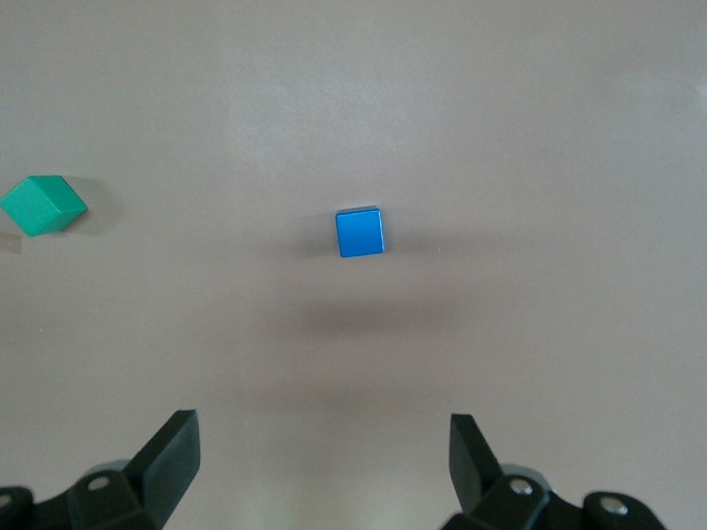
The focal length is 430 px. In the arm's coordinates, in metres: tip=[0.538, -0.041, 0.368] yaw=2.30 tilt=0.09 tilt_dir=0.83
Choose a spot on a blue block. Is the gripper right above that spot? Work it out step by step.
Blue block: pixel (359, 225)
Where the gripper would land: (341, 254)
Gap right in the picture ≈ 0.022 m
Gap up in the picture ≈ 0.041 m
Picture right, in the arm's axes = (cos(yaw), sin(yaw)) = (cos(2.30), sin(2.30)) = (-0.666, 0.746)
Picture up, in the arm's axes = (-sin(yaw), cos(yaw)) = (-0.746, -0.666)
Move = gap right × picture right + gap up × picture up = 0.022 × (-0.666, 0.746) + 0.041 × (-0.746, -0.666) = (-0.045, -0.011) m
Goal = tip + move = (0.538, -0.041) + (-0.045, -0.011) = (0.493, -0.052) m
Length of the move = √((-0.045)² + (-0.011)²) = 0.046 m
Lined up (within 0.02 m)? 0.046 ≥ 0.02, so no
